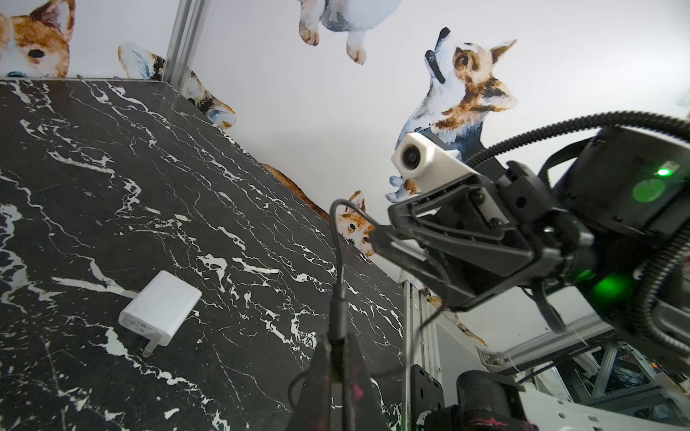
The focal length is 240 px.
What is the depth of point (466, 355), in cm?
55.5
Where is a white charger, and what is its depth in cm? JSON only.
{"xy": [156, 311], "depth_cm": 23.4}
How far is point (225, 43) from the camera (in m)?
0.514
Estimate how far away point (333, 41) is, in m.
0.464
